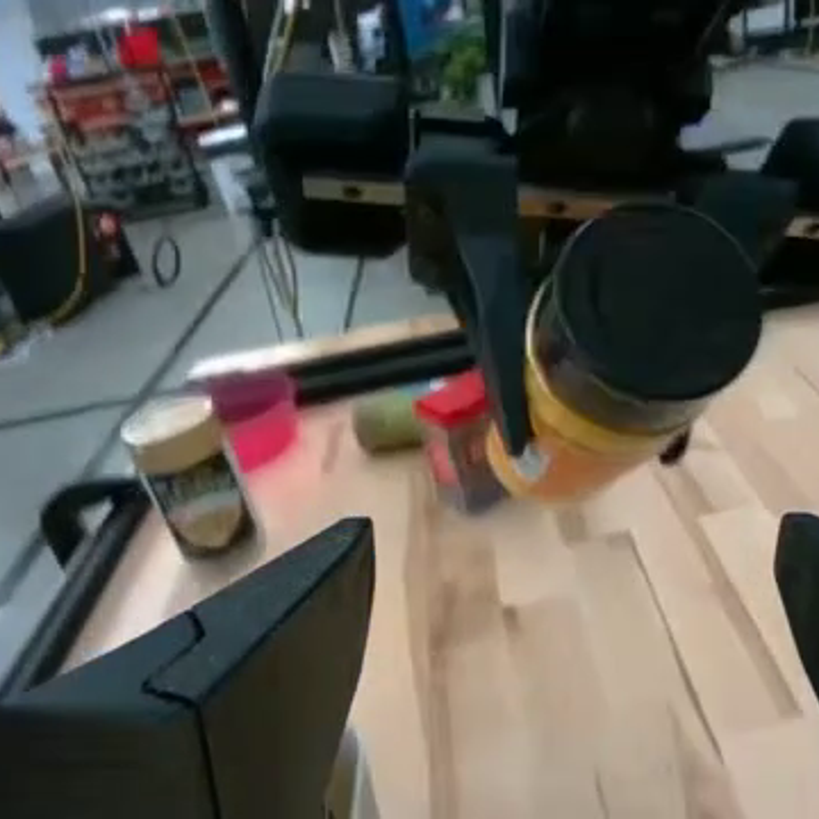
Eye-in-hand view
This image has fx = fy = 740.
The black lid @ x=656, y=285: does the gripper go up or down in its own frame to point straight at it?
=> up
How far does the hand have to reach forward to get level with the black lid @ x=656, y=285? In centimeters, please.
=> 5.2cm
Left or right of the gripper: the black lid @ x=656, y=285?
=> right
